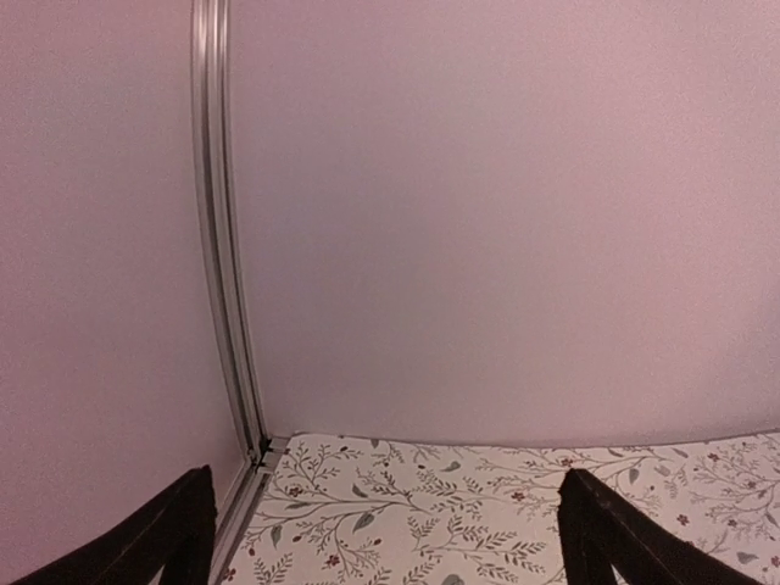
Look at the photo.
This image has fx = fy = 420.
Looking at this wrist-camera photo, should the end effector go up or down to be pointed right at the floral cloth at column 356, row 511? Down.
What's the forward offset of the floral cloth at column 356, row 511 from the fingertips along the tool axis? 20.7cm.
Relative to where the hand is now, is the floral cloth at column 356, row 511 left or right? Left.
